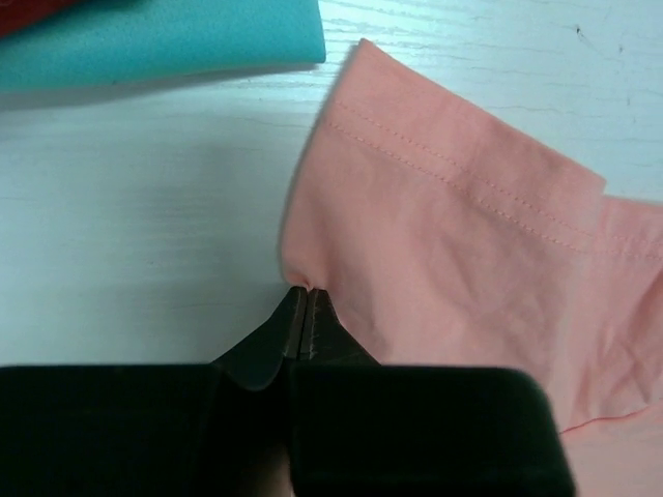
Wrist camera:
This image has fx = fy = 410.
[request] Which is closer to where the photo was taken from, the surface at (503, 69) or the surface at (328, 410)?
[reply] the surface at (328, 410)
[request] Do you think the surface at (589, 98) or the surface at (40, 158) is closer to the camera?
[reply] the surface at (40, 158)
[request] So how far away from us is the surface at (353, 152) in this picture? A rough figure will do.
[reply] 134 millimeters
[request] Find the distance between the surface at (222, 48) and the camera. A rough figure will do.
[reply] 108 millimeters
